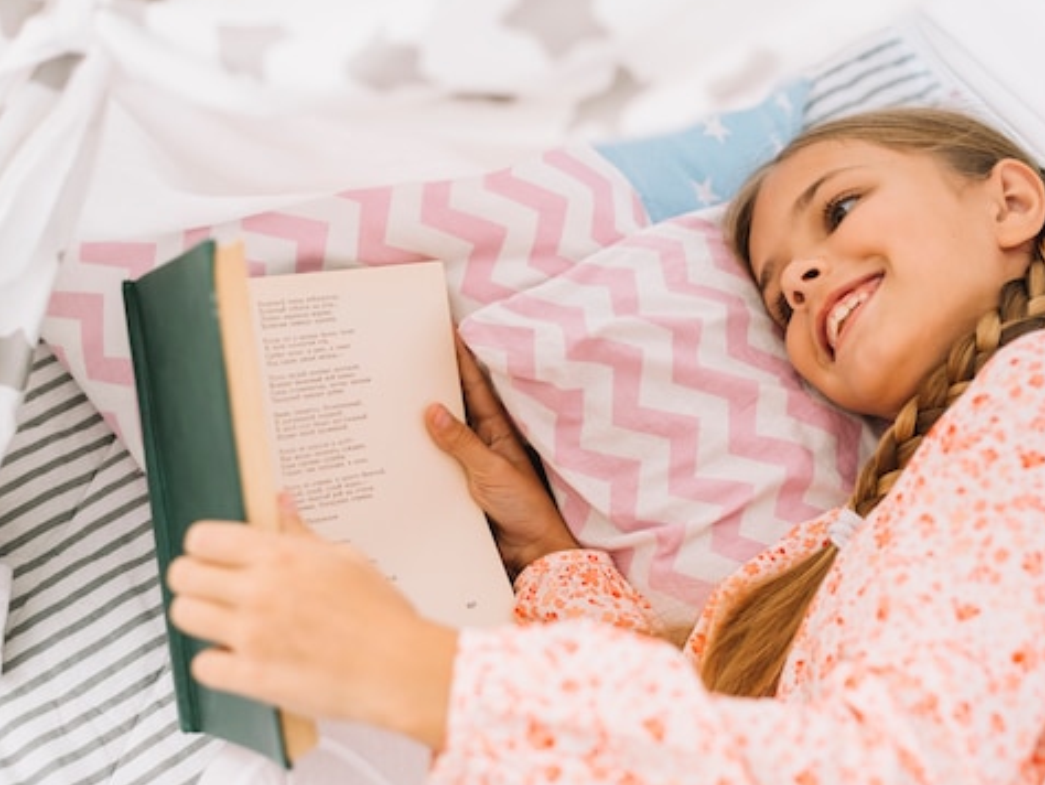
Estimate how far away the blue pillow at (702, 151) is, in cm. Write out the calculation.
Edge pixels: (598, 152), (810, 82)
Actual size ≈ 21.2 cm
Size in the image = √((810 - 598)² + (152 - 82)²) = 223 px
Focal length ≈ 1430 px
Depth = focal length × actual size / size in the image = 1430 × 21.2 / 223 = 135.9 cm
